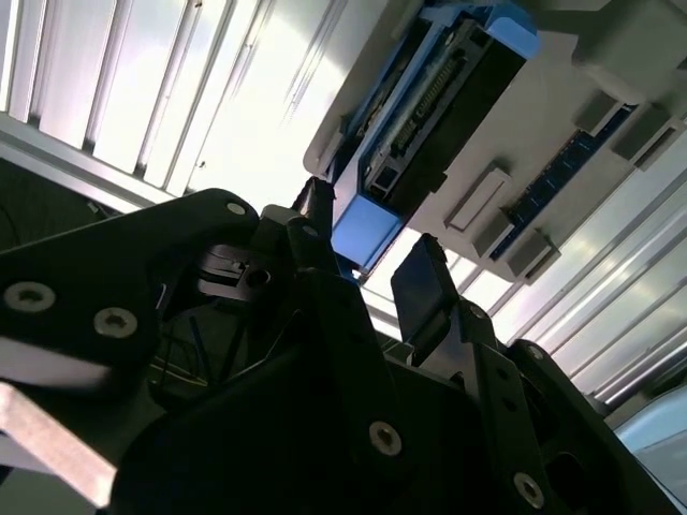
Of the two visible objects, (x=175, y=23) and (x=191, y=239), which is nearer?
(x=191, y=239)

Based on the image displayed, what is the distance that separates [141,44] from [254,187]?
120mm

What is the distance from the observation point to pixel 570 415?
0.101m

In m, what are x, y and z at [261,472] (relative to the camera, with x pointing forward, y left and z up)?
(0.062, 0.012, -0.032)

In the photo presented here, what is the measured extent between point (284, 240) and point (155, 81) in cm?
24.1

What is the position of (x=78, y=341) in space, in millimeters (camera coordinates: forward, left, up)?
(61, 38, -13)

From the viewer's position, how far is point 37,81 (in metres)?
0.293

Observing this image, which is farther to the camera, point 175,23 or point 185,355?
point 185,355

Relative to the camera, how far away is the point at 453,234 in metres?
0.331

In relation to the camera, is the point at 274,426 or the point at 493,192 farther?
the point at 493,192

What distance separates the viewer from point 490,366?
0.312 feet

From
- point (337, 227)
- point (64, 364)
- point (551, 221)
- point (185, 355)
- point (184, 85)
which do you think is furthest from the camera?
point (185, 355)

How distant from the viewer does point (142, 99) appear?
0.297 m

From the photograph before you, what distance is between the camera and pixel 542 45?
26.3 cm

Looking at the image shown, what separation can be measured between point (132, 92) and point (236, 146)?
7.9cm

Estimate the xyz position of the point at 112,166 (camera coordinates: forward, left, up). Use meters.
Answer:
(0.323, 0.176, 0.067)

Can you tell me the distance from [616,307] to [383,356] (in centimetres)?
38.1

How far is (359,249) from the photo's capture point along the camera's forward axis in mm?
170

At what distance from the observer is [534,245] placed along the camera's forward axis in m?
0.326

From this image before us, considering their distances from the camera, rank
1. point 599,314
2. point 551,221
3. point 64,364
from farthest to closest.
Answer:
point 599,314 > point 551,221 > point 64,364

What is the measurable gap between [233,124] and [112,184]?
0.370 feet

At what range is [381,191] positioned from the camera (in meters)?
0.161

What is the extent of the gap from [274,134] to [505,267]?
210mm
